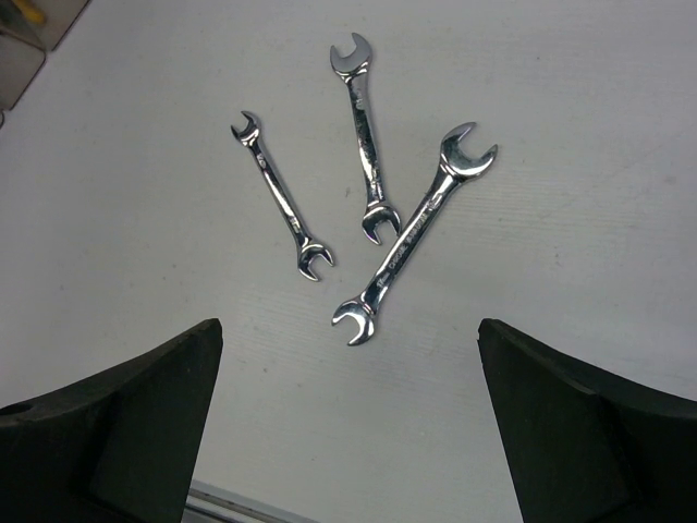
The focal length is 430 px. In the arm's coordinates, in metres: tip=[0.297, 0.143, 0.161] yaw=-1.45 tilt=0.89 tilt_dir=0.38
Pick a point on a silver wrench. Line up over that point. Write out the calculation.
Silver wrench: pixel (352, 68)
Where the gripper would land: (421, 297)
Offset right in the image ≈ -0.049 m
Offset up in the image ≈ 0.172 m
Image right, in the arm's axes = (cos(yaw), sin(yaw)) = (cos(-1.45), sin(-1.45)) = (0.121, -0.993)
Image up, in the arm's axes = (-sin(yaw), cos(yaw)) = (0.993, 0.121)
Move = offset right · image right + offset up · image up = -0.049 · (0.121, -0.993) + 0.172 · (0.993, 0.121) = (0.165, 0.069) m
Goal = tip + move = (0.297, 0.143) + (0.165, 0.069) = (0.462, 0.212) m
Length of the move = √(0.165² + 0.069²) = 0.179 m
Lined up already (within 0.02 m)? 0.179 ≥ 0.02, so no
